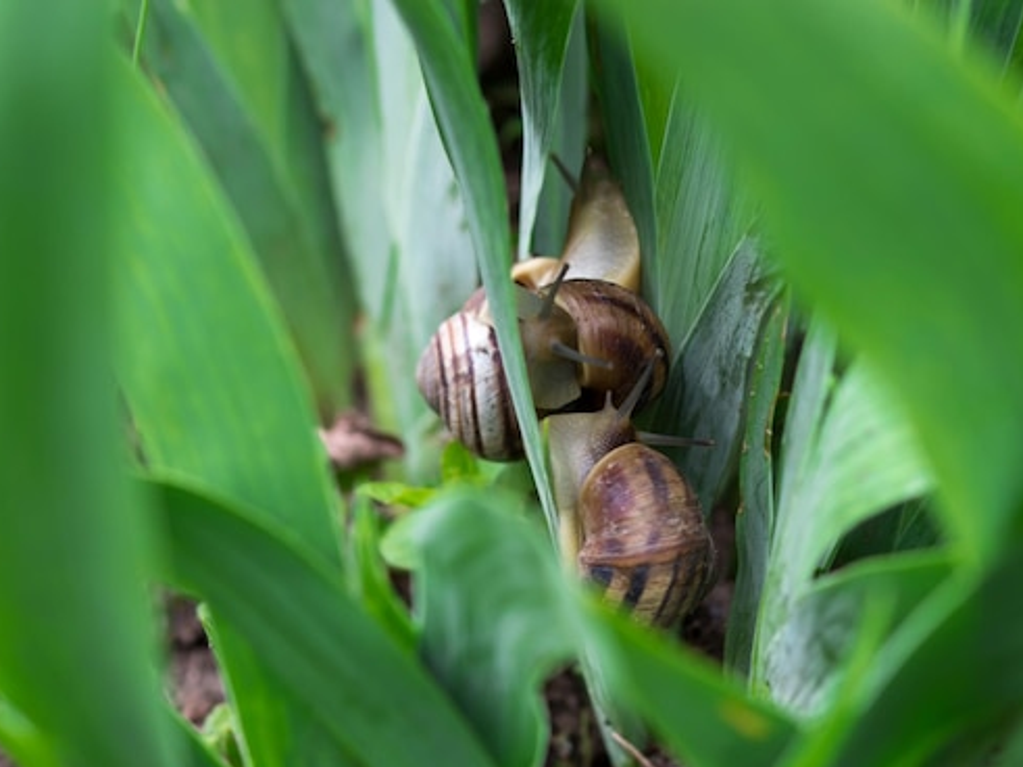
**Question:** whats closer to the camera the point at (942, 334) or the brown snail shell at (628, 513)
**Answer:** point at (942, 334)

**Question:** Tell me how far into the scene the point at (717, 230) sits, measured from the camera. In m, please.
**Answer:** 0.375

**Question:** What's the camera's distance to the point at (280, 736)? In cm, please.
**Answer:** 30.2

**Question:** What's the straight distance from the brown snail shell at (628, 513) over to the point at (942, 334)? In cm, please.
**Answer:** 16.4

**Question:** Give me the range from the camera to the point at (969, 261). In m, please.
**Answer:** 0.234

